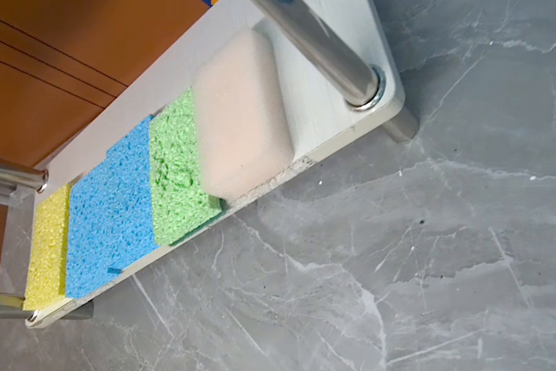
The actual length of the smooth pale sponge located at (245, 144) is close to 110 mm.
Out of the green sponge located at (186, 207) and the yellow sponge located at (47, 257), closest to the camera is the green sponge.
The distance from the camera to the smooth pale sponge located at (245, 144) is 300 mm.
